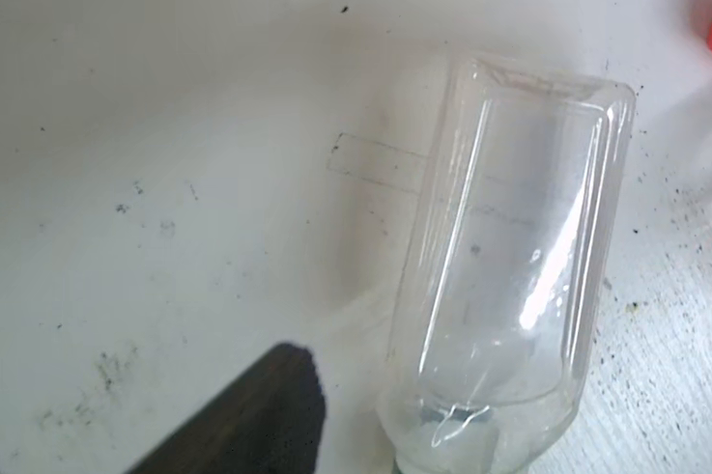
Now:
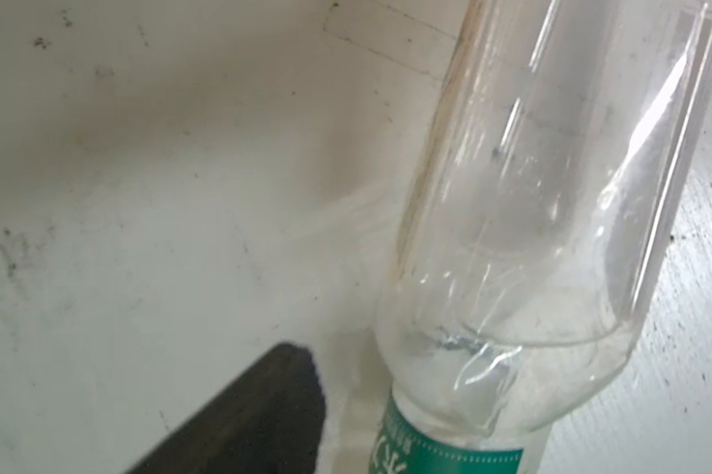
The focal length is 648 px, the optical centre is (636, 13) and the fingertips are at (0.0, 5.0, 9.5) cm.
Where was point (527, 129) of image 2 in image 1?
[499, 227]
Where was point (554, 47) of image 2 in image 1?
[500, 162]
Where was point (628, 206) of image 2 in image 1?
[566, 283]
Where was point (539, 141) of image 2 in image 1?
[508, 235]
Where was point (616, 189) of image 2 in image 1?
[558, 271]
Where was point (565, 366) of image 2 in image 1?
[527, 418]
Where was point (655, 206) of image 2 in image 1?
[582, 281]
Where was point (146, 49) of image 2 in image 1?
[196, 202]
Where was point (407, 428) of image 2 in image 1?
out of view
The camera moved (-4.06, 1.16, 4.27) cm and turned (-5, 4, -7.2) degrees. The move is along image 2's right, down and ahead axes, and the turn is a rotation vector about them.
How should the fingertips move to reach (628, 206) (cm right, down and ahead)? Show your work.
Same point in image 1: (566, 283)
Lens distortion: small
Without the rotation = (566, 283) rotated by (5, -4, 7.2) degrees = (494, 208)
Parallax in x = 494 - 628 = -134 px
Pixels from centre = 494 - 636 = -142 px
Depth = (focal length * move right - pixels from centre * move ahead) / parallax = (648 * (-4.06) - (-142) * 4.27) / (-134) = (-2630.88 - (-606.34)) / (-134) = -2024.54 / (-134) = 15.1 cm
Right of the camera ~ -0.2 cm
Down from the camera ~ 4.2 cm
From the fingertips = (right, down, depth) - fingertips = (-0.2, 4.2, 15.1) - (0.0, 5.0, 9.5) = (-0.2, -0.8, 5.6) cm
Between the fingers? no
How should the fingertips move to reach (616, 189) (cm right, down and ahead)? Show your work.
Same point in image 1: (558, 271)
Lens distortion: small
Without the rotation = (558, 271) rotated by (5, -4, 7.2) degrees = (487, 196)
Parallax in x = 487 - 616 = -129 px
Pixels from centre = 487 - 636 = -149 px
Depth = (focal length * move right - pixels from centre * move ahead) / parallax = (648 * (-4.06) - (-149) * 4.27) / (-129) = (-2630.88 - (-636.23)) / (-129) = -1994.65 / (-129) = 15.5 cm
Right of the camera ~ -0.5 cm
Down from the camera ~ 3.9 cm
From the fingertips = (right, down, depth) - fingertips = (-0.5, 3.9, 15.5) - (0.0, 5.0, 9.5) = (-0.5, -1.1, 6.0) cm
Between the fingers? no
